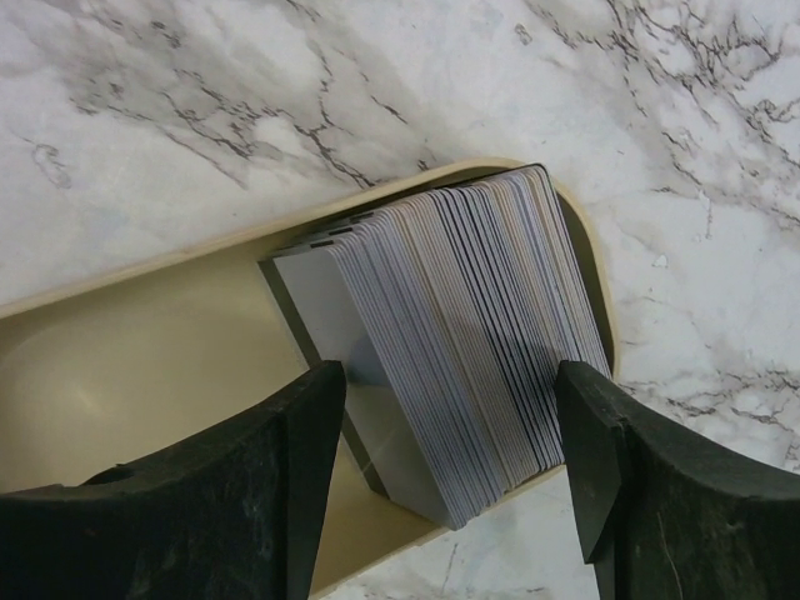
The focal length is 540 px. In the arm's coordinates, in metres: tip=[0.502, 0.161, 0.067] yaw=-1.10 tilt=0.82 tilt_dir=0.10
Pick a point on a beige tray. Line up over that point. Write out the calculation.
Beige tray: at (109, 365)
Spot straight below the gripper: (451, 370)
Error right in the picture ≈ -0.090 m
Error up in the picture ≈ -0.001 m
Picture right, in the arm's axes = (cos(yaw), sin(yaw)) = (cos(-1.10), sin(-1.10)) = (0.454, -0.891)
Picture up, in the arm's axes = (-sin(yaw), cos(yaw)) = (0.891, 0.454)
Move = error right × picture right + error up × picture up = -0.090 × (0.454, -0.891) + (-0.001) × (0.891, 0.454) = (-0.042, 0.080) m
New position = tip + move = (0.502, 0.161) + (-0.042, 0.080) = (0.460, 0.241) m
Distance to move = √((-0.042)² + 0.080²) = 0.090 m
Lined up already (within 0.02 m)? 0.090 ≥ 0.02, so no
